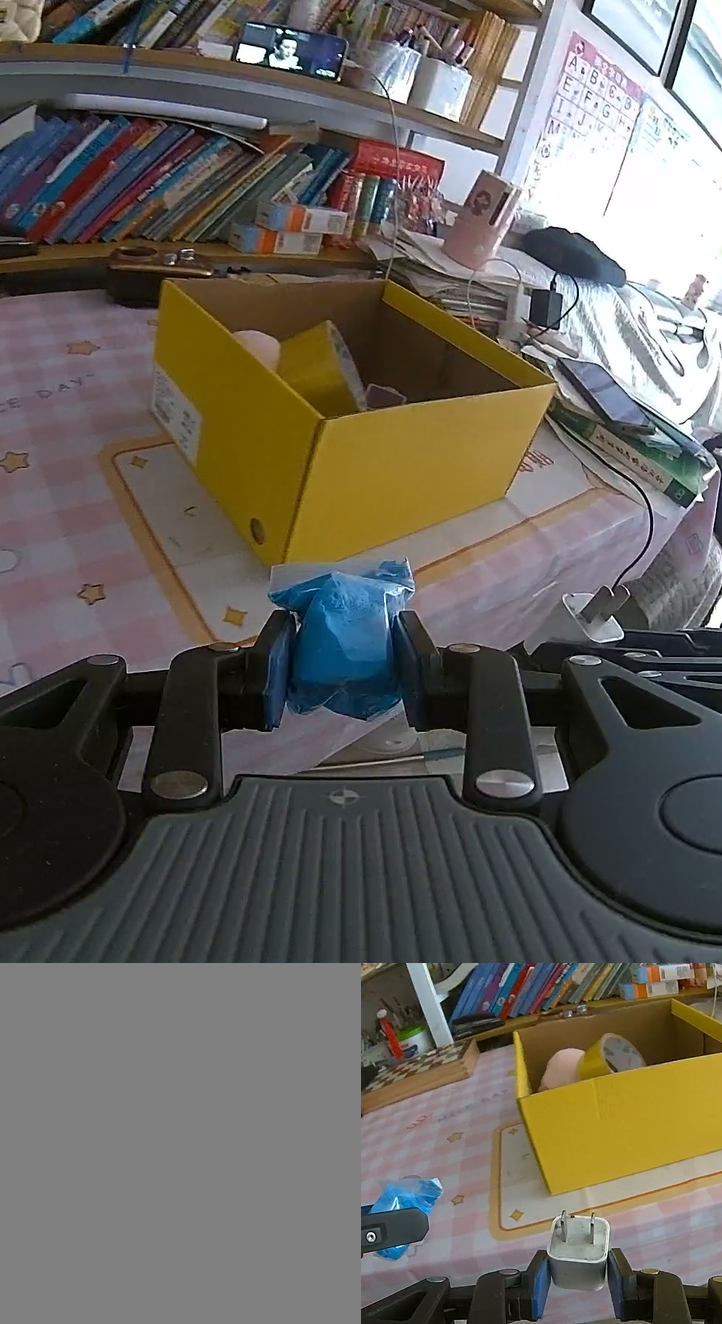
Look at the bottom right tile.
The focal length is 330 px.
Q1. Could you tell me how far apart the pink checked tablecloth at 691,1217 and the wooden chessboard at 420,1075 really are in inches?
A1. Around 23.4 inches

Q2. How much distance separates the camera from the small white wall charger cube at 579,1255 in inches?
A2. Around 4.8 inches

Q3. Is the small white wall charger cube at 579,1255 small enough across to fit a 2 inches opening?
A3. Yep

